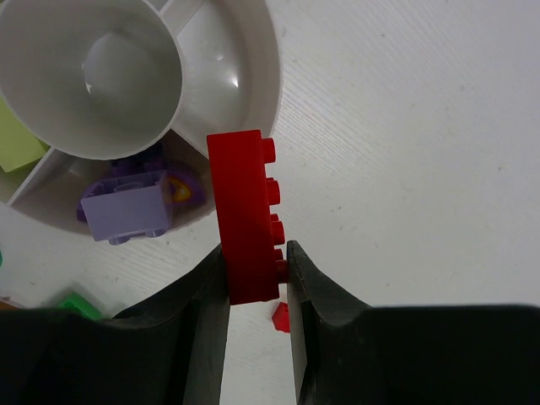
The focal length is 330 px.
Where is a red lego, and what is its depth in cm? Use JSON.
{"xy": [245, 215], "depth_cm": 12.0}
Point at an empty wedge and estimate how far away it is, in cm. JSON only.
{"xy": [221, 80], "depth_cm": 23.3}
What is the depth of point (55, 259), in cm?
24.8
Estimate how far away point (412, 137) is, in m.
0.28
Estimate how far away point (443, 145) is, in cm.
29.3
